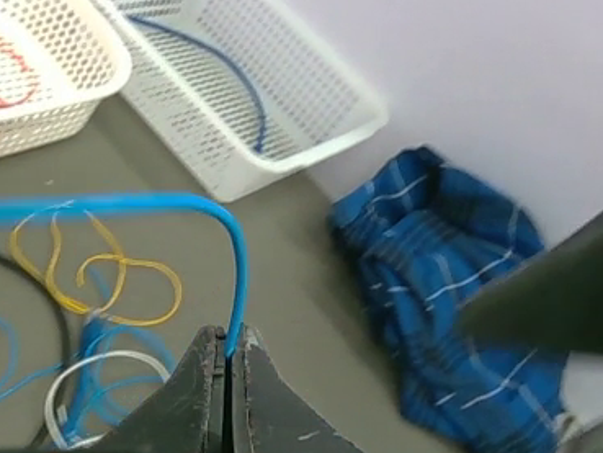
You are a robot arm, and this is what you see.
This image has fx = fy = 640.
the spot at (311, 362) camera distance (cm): 62.0
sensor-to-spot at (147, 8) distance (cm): 81.5
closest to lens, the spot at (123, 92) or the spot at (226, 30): spot at (123, 92)
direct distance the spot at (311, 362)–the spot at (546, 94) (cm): 36.2
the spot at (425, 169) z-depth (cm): 70.6
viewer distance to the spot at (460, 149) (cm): 75.6
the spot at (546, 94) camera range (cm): 68.6
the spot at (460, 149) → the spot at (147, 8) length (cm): 42.6
